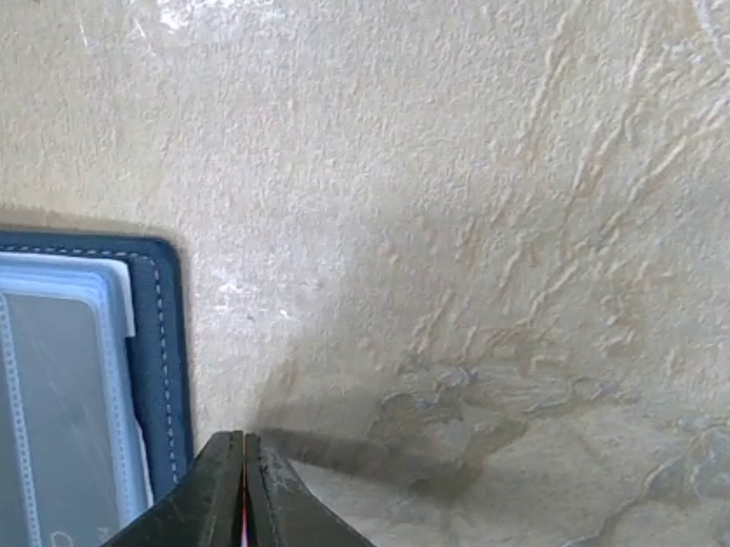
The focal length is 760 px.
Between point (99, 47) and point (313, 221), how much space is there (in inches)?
1.96

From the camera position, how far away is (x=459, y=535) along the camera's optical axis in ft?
0.48

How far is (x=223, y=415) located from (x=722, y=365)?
9.0 centimetres

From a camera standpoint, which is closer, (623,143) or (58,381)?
(623,143)

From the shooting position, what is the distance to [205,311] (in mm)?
145

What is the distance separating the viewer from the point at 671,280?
0.402 feet

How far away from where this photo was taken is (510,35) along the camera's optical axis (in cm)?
11.7

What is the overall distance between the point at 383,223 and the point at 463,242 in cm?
1.4

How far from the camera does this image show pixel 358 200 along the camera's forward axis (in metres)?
0.13

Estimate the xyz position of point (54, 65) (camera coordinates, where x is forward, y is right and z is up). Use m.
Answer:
(0.136, -0.058, 0.039)

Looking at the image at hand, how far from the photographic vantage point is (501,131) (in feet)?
0.40

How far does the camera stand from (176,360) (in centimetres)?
14.7

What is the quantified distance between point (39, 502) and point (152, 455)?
0.03 meters

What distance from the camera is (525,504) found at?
0.14m

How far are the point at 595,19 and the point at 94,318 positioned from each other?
9.8cm

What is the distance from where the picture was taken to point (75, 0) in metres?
0.13

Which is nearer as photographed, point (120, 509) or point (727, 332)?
point (727, 332)

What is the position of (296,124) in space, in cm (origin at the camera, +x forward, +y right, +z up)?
(12.9, -1.2, 2.5)

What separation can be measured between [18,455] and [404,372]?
83 millimetres

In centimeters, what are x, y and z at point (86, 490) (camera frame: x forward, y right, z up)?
(15.1, -5.9, -4.6)

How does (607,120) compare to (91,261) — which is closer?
(607,120)
